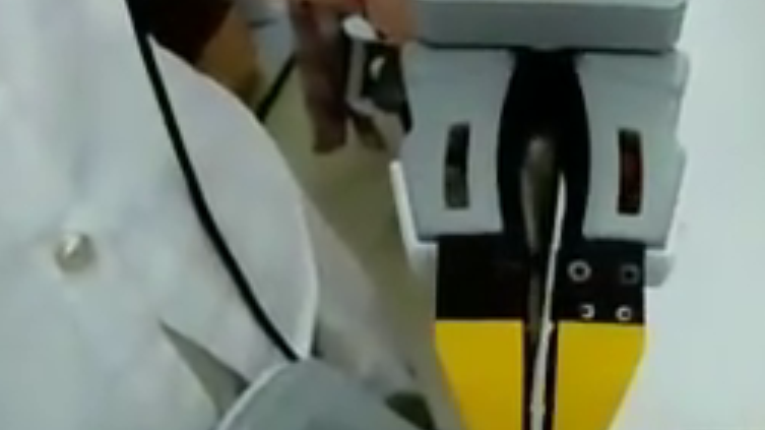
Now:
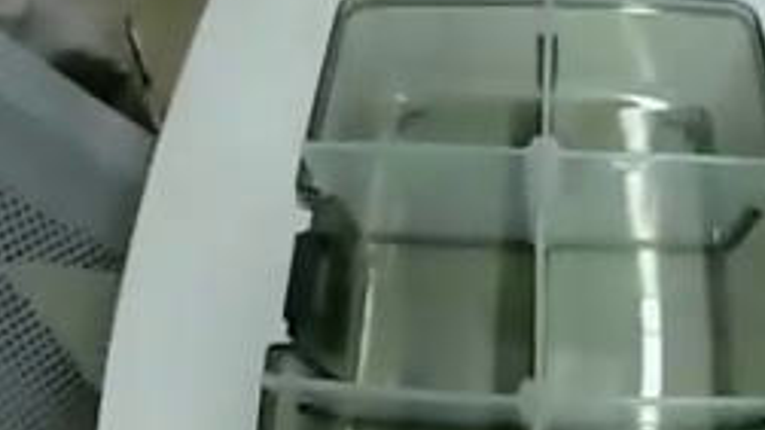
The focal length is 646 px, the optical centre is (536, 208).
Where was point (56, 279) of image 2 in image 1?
out of view
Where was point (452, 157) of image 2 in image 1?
out of view
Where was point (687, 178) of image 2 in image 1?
out of view
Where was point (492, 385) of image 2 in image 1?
out of view
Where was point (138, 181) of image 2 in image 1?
out of view
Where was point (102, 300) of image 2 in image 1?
out of view
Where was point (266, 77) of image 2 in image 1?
out of view
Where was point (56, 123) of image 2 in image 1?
out of view
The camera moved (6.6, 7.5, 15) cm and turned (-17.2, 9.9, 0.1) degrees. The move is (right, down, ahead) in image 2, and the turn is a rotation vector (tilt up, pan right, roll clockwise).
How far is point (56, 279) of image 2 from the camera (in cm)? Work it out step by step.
Match in image 1: out of view, so can't triangulate
Depth by eye ≈ 17.0 cm
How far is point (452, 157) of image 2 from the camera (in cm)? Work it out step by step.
Match in image 1: out of view, so can't triangulate
Depth by eye ≈ 14.1 cm
